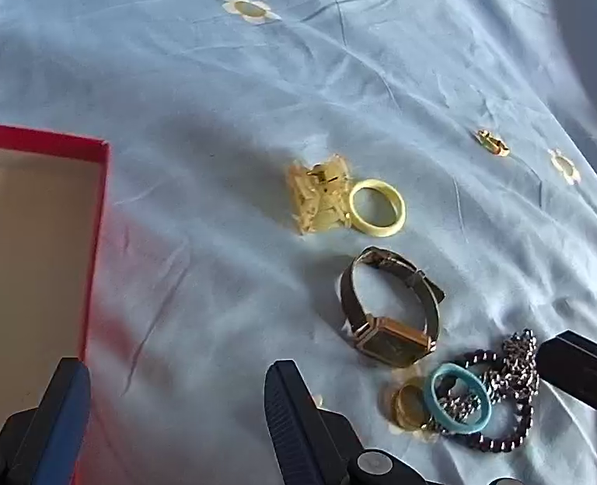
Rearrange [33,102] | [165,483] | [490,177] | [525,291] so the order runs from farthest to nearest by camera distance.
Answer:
[490,177]
[525,291]
[33,102]
[165,483]

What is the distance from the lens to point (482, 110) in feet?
1.359

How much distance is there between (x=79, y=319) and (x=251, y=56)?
21.8 centimetres

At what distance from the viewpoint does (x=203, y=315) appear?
0.206m

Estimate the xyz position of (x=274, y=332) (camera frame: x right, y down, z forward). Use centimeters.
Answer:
(-1.0, 4.0, 21.4)

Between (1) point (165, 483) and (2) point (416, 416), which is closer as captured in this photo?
(1) point (165, 483)

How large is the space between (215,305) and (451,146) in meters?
0.225

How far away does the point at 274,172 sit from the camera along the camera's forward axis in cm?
26.8

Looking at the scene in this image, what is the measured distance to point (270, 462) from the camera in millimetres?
177

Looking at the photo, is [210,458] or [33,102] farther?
[33,102]

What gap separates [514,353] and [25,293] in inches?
10.26

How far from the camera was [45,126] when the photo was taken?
0.240 m

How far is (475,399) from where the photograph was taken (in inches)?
9.09

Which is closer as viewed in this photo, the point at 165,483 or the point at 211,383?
the point at 165,483

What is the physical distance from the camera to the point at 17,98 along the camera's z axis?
0.786 ft

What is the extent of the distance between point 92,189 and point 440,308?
0.639 feet

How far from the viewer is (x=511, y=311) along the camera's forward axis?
0.280 m

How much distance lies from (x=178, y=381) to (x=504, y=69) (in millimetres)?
490

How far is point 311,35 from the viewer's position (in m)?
0.355

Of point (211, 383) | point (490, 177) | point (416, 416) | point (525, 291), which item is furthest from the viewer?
point (490, 177)

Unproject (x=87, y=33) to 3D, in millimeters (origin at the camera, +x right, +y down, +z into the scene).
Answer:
(-131, -140, 272)

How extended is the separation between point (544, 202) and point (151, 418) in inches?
13.08

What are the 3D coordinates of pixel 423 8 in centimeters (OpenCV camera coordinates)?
(14.3, -23.9, 45.0)
